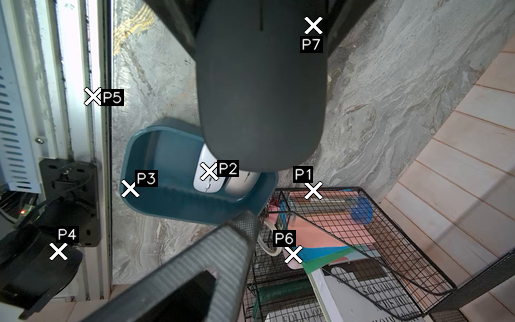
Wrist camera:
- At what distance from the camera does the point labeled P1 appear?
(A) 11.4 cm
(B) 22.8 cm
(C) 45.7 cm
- C
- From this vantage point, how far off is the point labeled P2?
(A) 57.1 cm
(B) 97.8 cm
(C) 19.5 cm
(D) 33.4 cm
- D
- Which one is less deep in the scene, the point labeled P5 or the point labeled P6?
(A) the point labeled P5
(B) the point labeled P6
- A
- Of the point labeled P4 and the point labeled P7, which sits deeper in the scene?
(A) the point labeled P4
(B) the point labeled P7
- A
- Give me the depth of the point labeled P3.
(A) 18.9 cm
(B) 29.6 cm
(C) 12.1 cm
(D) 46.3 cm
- B
